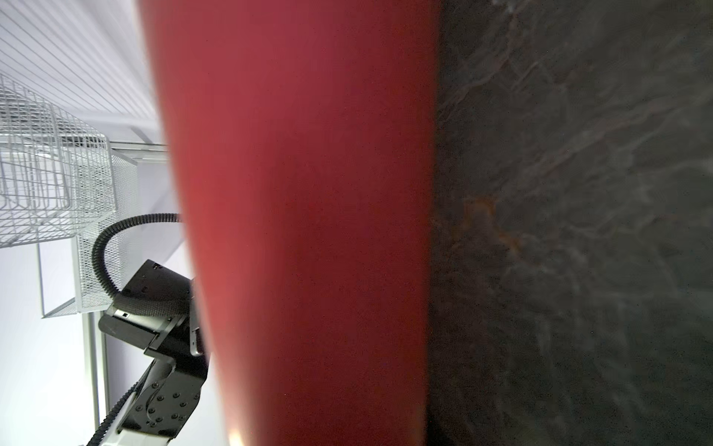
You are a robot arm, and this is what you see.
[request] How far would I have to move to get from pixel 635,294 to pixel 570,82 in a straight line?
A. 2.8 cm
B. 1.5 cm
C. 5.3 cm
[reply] C.
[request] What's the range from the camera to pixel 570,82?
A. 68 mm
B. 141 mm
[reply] A.
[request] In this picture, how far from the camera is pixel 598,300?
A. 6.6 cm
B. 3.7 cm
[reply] A.
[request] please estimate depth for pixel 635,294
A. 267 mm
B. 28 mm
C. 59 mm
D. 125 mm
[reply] C.
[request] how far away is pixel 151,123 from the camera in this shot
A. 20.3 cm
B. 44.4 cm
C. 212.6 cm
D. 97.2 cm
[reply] B.
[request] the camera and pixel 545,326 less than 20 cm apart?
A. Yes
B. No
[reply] A.
